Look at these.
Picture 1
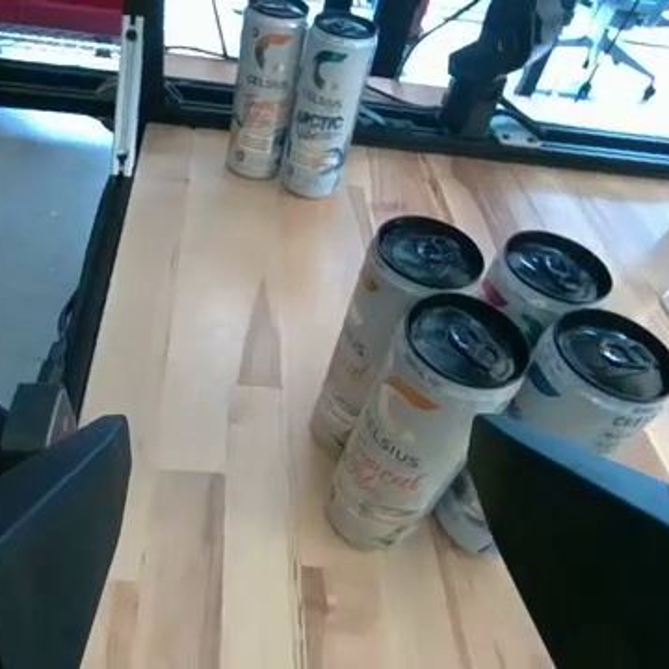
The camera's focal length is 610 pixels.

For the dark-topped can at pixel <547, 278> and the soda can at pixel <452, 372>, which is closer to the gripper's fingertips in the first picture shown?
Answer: soda can
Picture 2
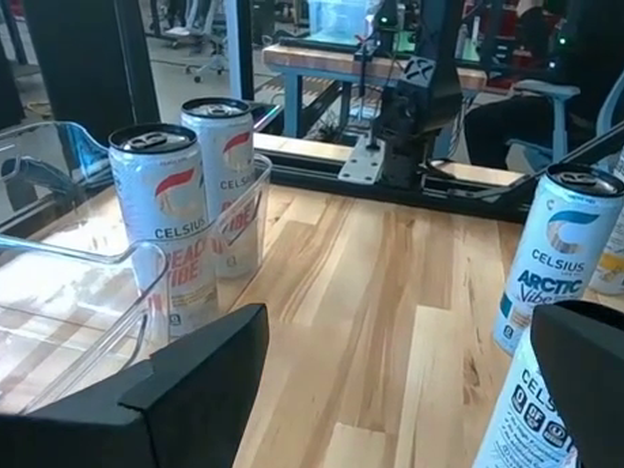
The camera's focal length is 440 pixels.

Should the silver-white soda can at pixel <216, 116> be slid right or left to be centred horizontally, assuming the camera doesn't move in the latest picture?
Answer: right
